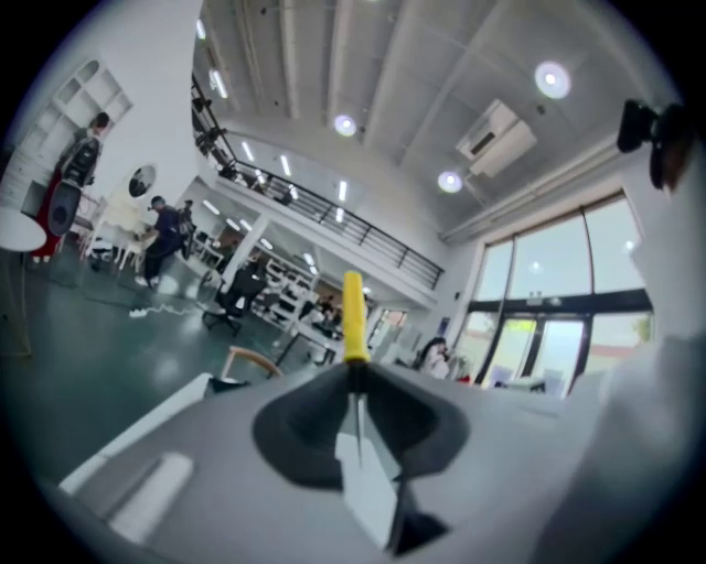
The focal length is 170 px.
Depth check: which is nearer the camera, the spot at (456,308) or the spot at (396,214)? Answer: the spot at (456,308)
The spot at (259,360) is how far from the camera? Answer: about 2.9 ft
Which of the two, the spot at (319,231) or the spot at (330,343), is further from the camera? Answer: the spot at (319,231)
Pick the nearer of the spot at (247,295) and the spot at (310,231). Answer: the spot at (247,295)
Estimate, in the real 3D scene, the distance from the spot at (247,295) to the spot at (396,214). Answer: about 14.1 ft
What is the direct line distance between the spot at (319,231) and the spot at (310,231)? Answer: about 0.8 ft
